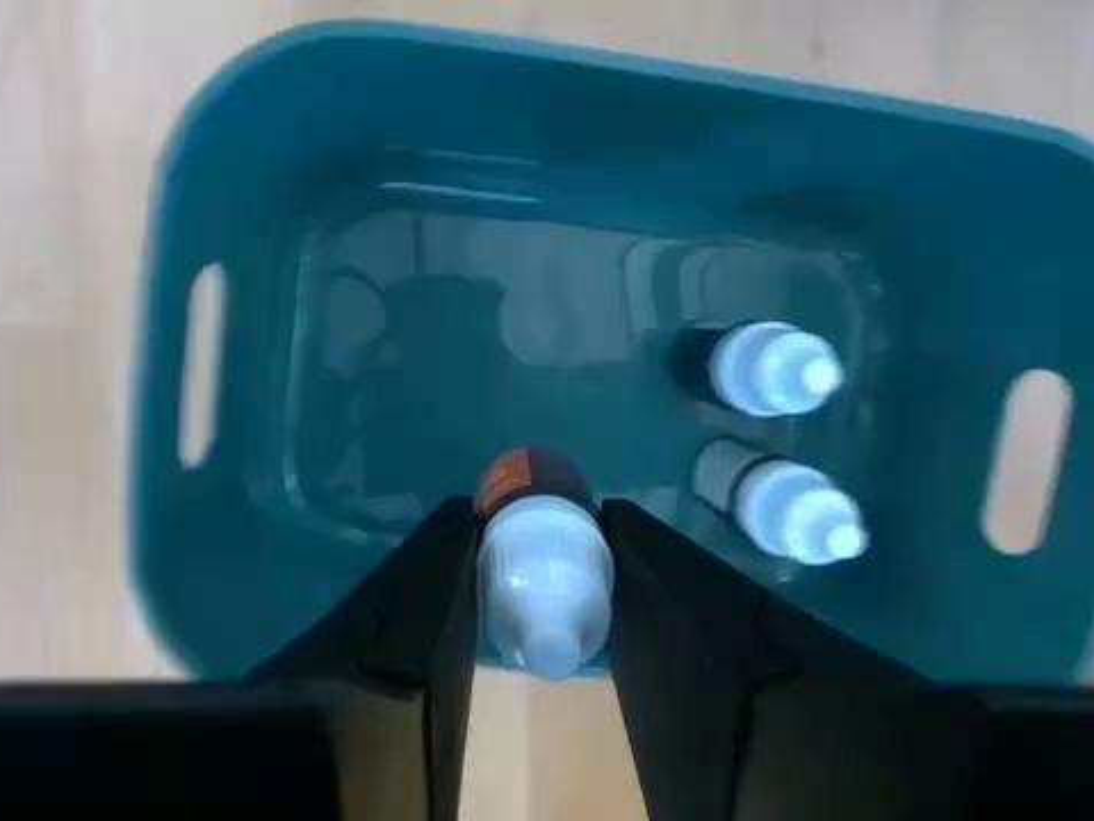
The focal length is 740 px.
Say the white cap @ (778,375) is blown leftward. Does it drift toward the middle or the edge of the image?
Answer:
The middle
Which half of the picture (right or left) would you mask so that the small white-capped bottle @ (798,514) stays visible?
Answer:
Left
